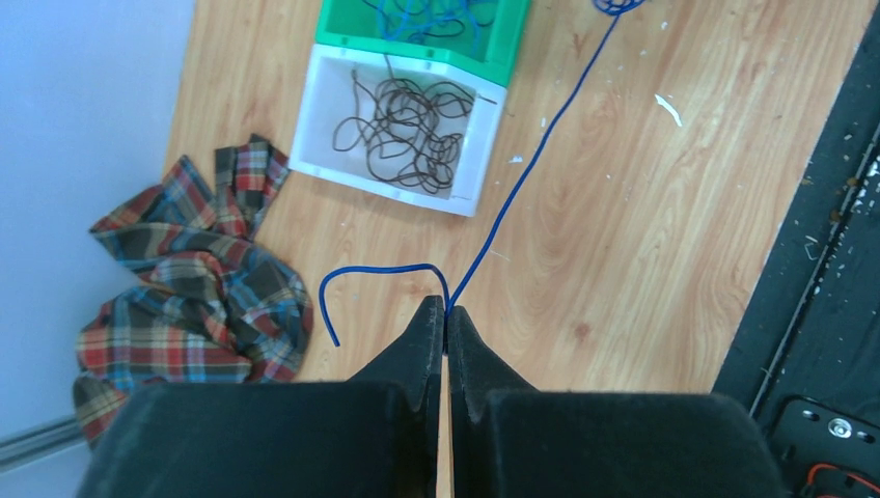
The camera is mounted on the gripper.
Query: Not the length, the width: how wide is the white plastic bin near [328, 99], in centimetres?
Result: 12.0 centimeters
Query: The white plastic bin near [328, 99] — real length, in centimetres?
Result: 18.4 centimeters
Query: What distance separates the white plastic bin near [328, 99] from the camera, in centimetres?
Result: 44.2 centimeters
